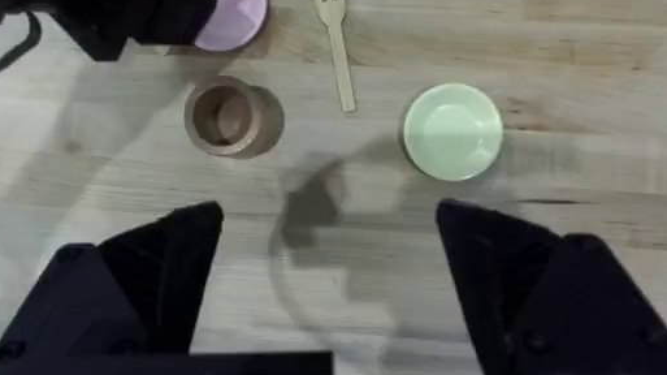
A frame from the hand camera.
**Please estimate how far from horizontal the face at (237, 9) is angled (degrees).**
about 7 deg

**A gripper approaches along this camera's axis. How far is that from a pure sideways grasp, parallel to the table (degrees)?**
about 88 deg

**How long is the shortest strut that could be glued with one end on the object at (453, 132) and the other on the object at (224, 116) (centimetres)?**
about 10.0 cm

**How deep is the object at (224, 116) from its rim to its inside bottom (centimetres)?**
about 5.5 cm

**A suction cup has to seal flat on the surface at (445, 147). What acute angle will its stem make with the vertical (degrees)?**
about 2 deg

